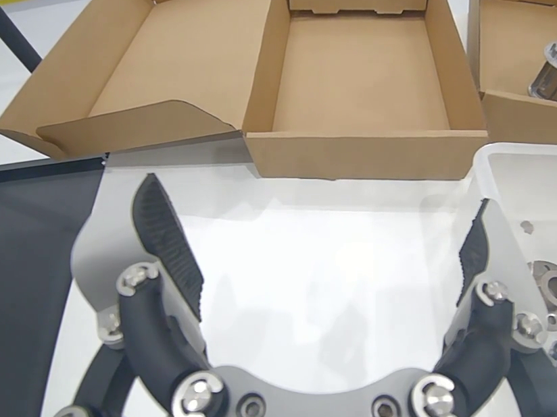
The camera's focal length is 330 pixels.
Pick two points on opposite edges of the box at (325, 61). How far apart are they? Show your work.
True size ≈ 45.5 cm
Edges: (61, 38), (469, 74)
Apparent size = √((469 - 61)² + (74 - 38)²) = 410 px
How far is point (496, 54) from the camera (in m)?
0.420
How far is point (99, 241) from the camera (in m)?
0.086
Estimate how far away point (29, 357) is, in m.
0.265
